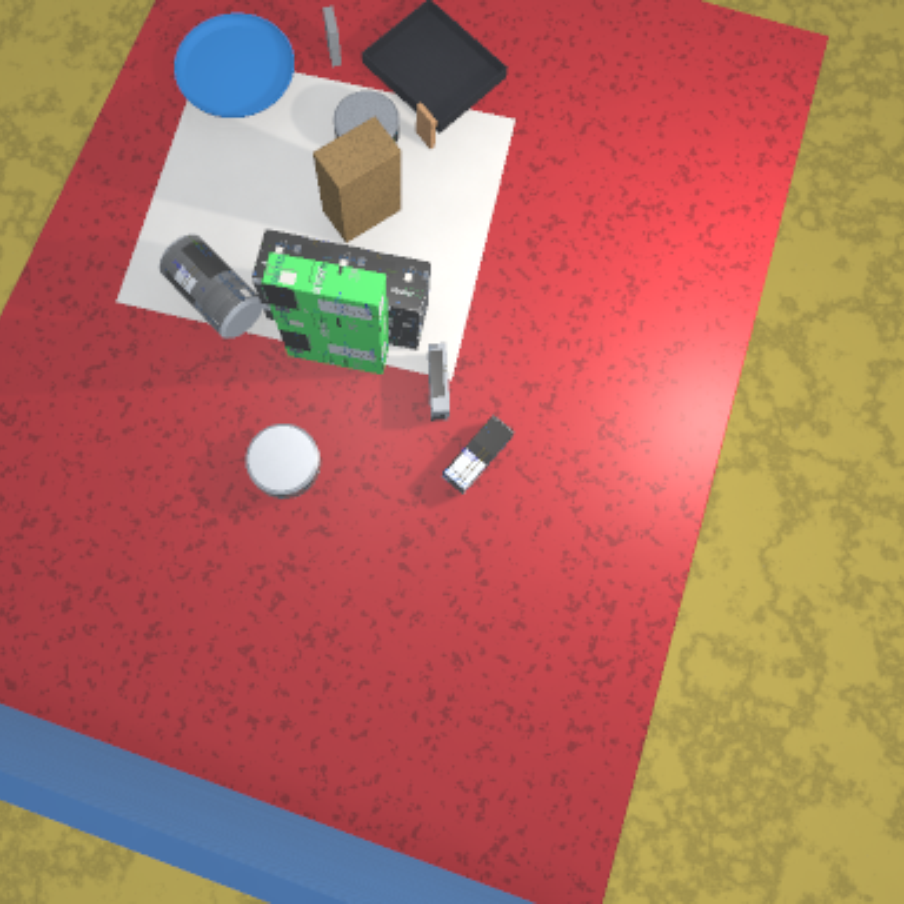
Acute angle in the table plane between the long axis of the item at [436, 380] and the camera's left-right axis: 87 deg
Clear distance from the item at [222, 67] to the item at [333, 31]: 0.05 m
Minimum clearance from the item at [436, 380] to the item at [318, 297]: 0.05 m
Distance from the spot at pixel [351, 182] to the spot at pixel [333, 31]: 0.26 m
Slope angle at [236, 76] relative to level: 0 deg
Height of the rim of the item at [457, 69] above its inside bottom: 0.02 m
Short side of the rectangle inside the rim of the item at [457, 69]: 0.12 m
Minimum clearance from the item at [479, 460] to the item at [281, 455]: 0.14 m
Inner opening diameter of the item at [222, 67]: 0.16 m
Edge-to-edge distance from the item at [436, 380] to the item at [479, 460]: 0.04 m
